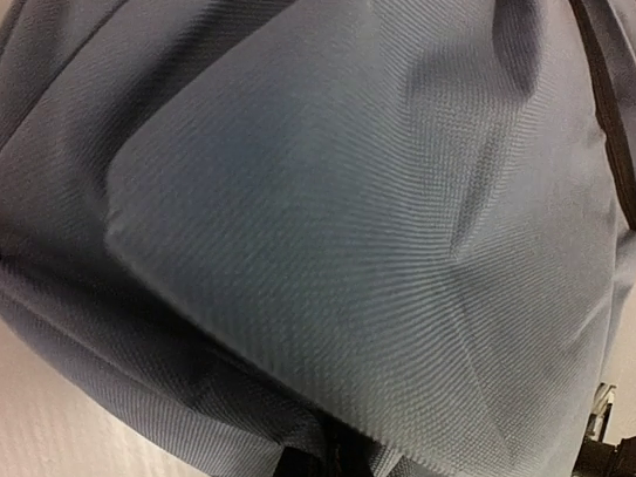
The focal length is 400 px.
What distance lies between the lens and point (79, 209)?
0.099 meters

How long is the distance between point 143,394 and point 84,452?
6.0 centimetres

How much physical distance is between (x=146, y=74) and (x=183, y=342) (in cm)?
7.8

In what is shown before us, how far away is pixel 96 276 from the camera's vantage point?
10.2cm

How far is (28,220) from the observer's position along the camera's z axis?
0.321 feet

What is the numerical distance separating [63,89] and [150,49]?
29mm

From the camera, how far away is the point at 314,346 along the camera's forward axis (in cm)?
8.8

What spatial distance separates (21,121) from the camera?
9.6 cm

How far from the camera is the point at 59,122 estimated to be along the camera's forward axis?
3.81 inches

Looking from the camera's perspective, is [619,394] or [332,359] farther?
[619,394]

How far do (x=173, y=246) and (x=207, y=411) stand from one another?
4.3 centimetres

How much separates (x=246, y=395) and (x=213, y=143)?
63 mm

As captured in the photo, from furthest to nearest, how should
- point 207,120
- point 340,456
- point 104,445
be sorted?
point 104,445 → point 207,120 → point 340,456

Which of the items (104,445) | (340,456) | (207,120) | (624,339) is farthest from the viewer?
(624,339)

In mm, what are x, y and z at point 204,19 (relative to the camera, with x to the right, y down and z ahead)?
(-36, -68, 109)

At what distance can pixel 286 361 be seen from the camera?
0.284 ft

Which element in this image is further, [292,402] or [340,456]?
[292,402]

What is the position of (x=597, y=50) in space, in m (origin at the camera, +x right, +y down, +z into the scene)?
(0.207, -0.137, 0.221)

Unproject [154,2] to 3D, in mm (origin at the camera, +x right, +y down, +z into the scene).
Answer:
(-52, -73, 103)

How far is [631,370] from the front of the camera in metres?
0.541

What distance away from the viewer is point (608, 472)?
39.1 cm

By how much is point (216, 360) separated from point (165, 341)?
0.048ft
